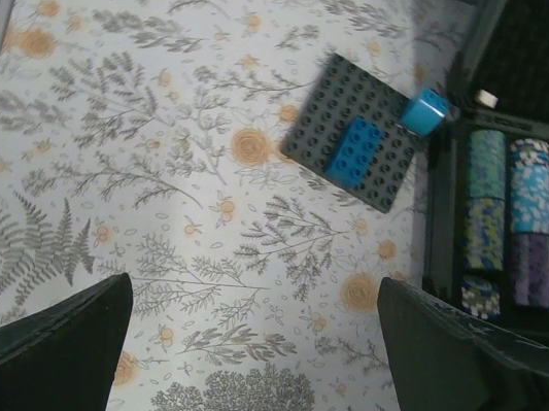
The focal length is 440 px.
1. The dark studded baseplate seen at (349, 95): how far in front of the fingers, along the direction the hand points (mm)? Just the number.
329
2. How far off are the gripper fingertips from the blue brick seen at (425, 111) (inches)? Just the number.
14.9
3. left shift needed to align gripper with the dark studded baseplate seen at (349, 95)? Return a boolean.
False
